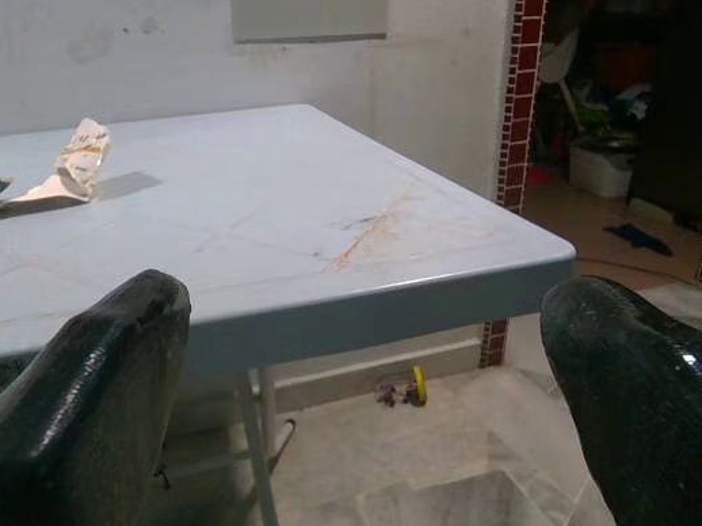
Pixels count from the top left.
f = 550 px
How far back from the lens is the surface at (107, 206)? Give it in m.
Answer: 0.507 m.
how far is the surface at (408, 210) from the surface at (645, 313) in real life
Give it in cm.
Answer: 39.5 cm.
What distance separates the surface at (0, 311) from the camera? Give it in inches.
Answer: 12.5 in.
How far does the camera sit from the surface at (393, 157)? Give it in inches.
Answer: 25.5 in.
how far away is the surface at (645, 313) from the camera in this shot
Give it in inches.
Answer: 3.2 in.
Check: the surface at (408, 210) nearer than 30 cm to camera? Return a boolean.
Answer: False
